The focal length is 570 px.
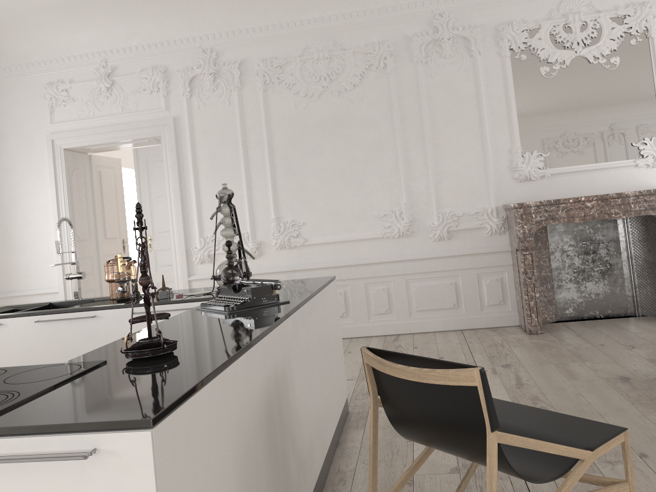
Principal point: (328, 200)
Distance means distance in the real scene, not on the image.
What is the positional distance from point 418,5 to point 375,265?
2779 mm

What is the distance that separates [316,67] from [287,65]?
1.05 ft

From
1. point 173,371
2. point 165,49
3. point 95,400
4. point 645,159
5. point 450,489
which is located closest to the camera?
point 95,400

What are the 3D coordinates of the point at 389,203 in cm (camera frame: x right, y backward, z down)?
(65, -599, 3)

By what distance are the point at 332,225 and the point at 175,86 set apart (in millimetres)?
2361

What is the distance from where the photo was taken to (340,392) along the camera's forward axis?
11.2 feet

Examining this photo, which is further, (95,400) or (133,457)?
(95,400)

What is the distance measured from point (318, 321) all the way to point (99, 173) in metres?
5.28

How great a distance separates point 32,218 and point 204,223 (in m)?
2.09

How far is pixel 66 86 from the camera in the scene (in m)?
6.55

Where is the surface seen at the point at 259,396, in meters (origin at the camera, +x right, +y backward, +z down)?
(-0.22, -1.82, 0.63)

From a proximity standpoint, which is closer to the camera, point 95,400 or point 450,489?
point 95,400

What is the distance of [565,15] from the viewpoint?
5756 millimetres

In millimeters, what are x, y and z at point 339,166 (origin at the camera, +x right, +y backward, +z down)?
(120, -6082, -363)

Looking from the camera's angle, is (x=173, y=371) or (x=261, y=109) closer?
(x=173, y=371)

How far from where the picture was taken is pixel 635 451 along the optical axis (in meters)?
2.70

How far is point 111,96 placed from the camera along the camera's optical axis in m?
6.50

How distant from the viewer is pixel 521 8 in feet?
19.2

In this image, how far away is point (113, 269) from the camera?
3702mm

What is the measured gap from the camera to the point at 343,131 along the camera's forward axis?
609 centimetres

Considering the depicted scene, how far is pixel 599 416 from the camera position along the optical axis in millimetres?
3175

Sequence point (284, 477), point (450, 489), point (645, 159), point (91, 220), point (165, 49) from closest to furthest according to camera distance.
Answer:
point (284, 477), point (450, 489), point (645, 159), point (165, 49), point (91, 220)

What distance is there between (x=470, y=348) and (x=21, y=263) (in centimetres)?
513
